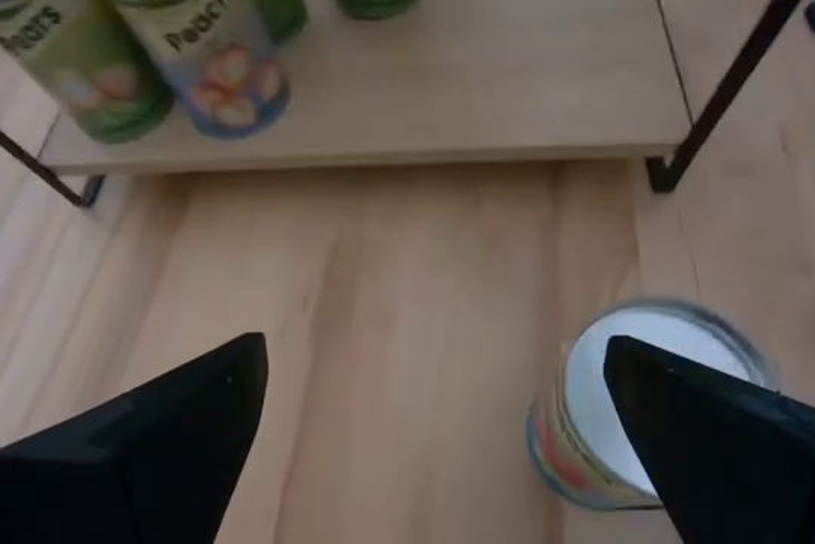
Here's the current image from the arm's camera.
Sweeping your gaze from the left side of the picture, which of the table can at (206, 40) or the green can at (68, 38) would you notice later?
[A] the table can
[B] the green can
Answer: A
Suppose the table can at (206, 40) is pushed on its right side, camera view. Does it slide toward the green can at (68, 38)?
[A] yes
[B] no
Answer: A
